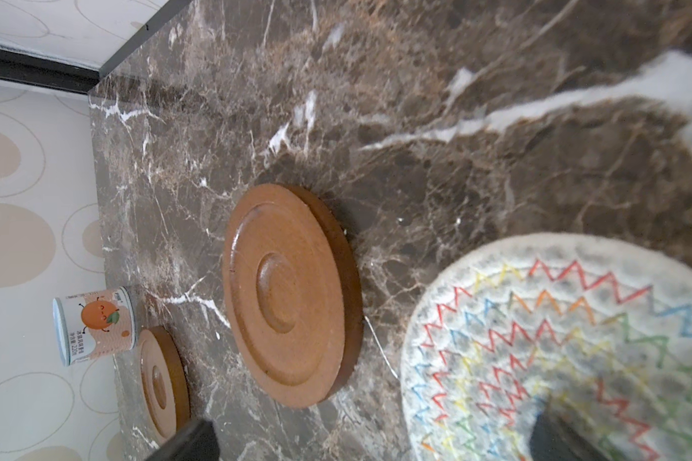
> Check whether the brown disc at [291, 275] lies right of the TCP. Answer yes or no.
no
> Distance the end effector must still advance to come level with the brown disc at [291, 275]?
8.4 centimeters.
